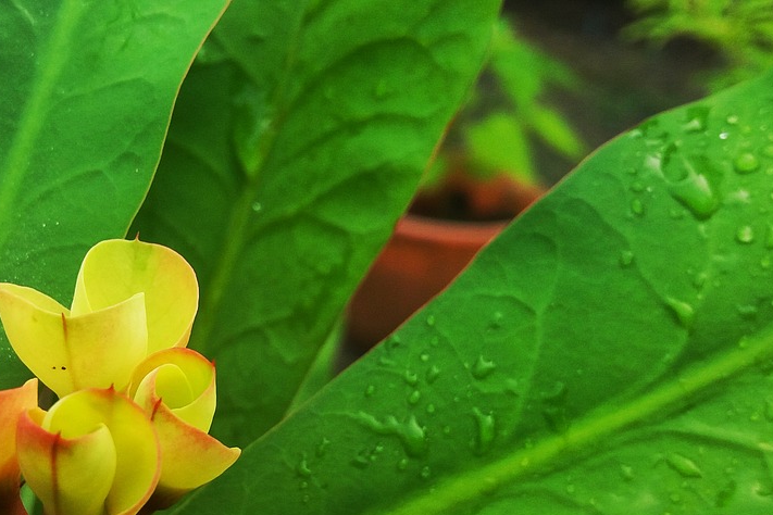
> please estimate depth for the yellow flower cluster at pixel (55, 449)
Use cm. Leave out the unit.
13.2
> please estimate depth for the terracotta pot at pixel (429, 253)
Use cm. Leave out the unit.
58.7
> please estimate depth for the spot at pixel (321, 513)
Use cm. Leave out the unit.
16.8
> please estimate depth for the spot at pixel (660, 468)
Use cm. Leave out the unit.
15.9
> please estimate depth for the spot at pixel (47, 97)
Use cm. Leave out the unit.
18.3
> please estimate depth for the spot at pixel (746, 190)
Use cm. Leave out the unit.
16.8
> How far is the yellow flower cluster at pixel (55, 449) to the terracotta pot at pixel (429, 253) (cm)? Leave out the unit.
46.9
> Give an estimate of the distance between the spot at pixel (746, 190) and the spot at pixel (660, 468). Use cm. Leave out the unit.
3.6
